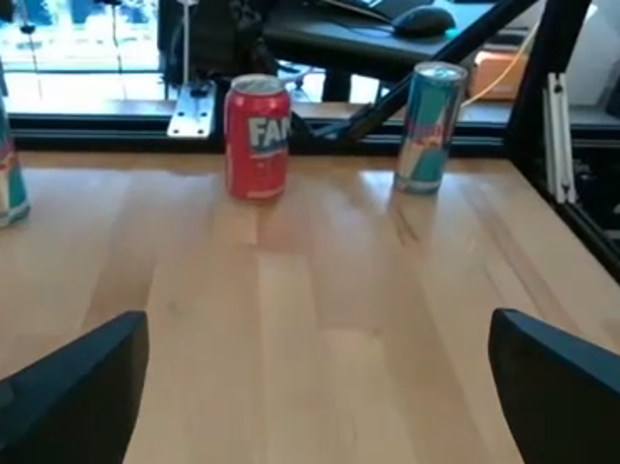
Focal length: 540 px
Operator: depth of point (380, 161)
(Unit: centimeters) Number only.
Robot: 68.7
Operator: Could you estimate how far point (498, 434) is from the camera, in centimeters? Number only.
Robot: 36.8
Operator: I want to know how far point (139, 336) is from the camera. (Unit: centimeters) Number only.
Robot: 9.8
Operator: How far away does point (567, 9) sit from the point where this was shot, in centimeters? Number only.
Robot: 62.4
